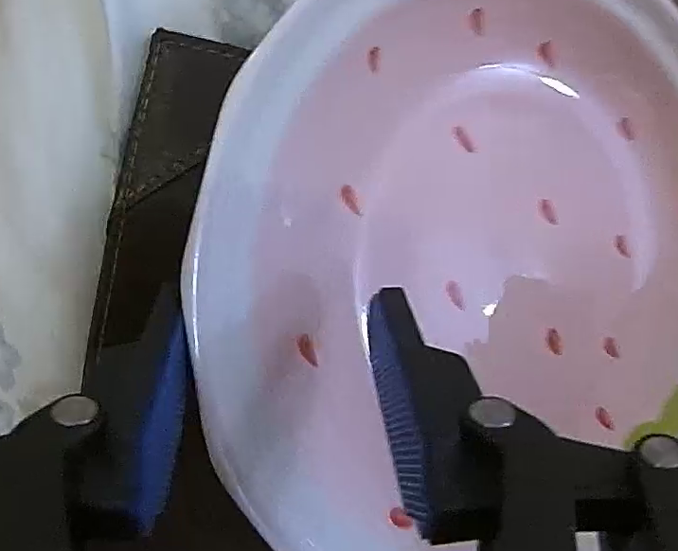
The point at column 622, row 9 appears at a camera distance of 15.4 cm.
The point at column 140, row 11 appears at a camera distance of 13.1 cm.
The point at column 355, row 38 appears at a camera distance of 12.7 cm.
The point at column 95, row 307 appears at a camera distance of 13.4 cm.
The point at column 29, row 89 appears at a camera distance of 12.9 cm.
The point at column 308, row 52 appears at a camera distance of 11.9 cm.
